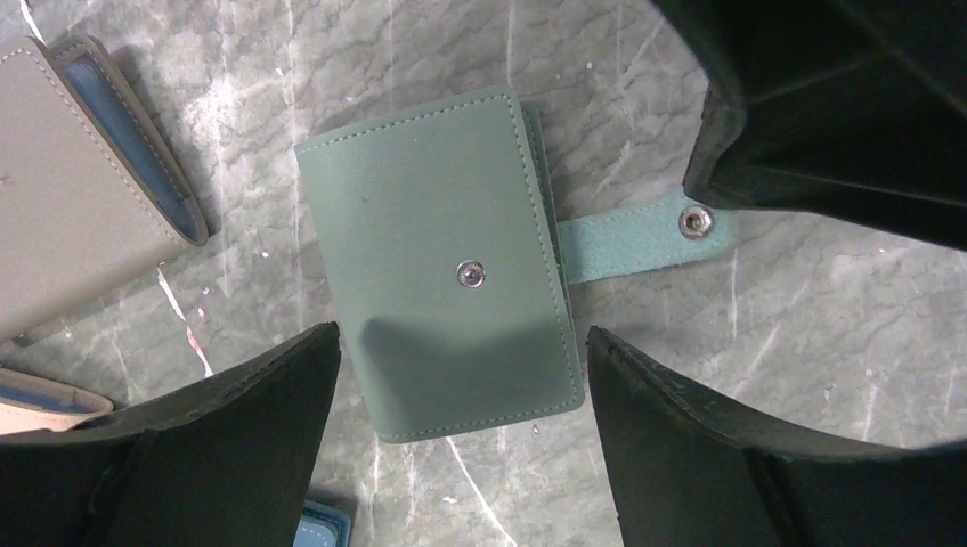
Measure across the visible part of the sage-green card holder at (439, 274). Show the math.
Physical size ~ 10.3 cm
Opposite edges: (486, 89), (572, 410)
Size in the image = sqrt((572 - 486)**2 + (410 - 89)**2) = 332 px
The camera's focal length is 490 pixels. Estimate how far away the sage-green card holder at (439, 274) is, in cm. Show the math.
Distance = focal length * physical size / size in the image = 490 * 10.3 / 332 = 15.2 cm
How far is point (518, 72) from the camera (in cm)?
15.9
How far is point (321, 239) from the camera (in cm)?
15.8
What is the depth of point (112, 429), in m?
0.070
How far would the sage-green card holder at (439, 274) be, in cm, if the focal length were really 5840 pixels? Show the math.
Distance = focal length * physical size / size in the image = 5840 * 10.3 / 332 = 181.2 cm
